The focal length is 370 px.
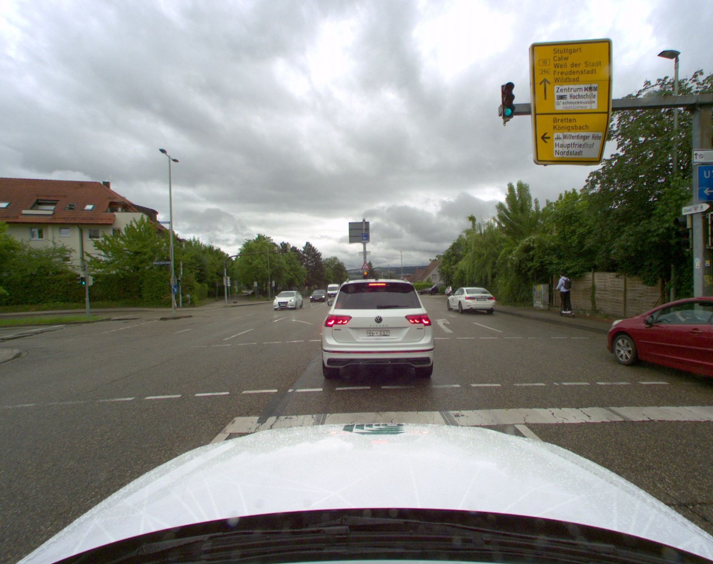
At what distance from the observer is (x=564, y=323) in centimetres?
1448

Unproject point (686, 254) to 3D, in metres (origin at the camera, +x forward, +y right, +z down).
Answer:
(11.40, 10.53, -0.84)

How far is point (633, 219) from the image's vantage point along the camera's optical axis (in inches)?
481

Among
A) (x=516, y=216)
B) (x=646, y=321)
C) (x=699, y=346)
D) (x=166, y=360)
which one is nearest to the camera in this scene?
(x=699, y=346)

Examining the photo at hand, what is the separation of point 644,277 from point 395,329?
37.8ft

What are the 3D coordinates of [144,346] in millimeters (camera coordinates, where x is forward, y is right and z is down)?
(11556, -6463, 1971)

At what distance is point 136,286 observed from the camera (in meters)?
35.1

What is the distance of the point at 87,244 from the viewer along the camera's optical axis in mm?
40821

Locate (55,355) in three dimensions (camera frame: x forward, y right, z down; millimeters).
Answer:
(10737, -8471, 2055)

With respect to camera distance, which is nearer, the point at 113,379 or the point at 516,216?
the point at 113,379

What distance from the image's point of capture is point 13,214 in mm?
39032

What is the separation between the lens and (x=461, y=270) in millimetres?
40346

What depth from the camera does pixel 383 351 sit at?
17.7 ft

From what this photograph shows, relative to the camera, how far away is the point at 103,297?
34.8 metres

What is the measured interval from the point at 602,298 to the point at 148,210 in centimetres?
5141

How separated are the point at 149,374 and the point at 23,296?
1458 inches

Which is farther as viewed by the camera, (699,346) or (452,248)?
(452,248)

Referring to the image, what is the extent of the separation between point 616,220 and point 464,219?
94.6ft

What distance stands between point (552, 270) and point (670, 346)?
14.1m

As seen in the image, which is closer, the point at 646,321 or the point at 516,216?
the point at 646,321

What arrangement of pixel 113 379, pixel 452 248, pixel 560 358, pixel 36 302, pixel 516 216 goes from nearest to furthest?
pixel 113 379 → pixel 560 358 → pixel 516 216 → pixel 36 302 → pixel 452 248

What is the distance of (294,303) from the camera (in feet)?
95.0

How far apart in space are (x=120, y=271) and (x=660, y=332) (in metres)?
39.1
